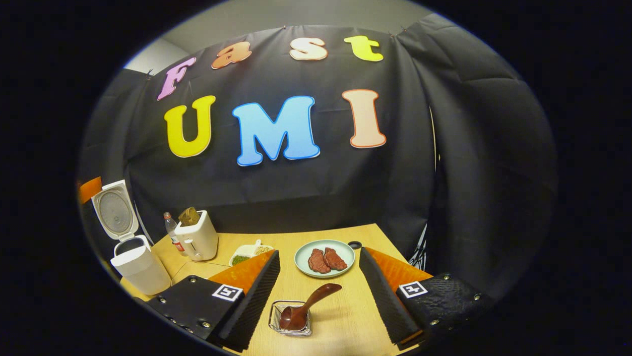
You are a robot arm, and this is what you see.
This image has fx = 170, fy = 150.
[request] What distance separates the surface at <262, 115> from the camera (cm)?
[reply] 61.3 centimetres.
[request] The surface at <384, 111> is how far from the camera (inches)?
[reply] 25.2 inches.
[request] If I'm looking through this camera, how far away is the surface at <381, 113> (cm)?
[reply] 64.2 centimetres.
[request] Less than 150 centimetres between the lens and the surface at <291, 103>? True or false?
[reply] True.
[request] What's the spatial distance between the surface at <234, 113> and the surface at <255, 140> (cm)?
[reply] 18.3 centimetres.
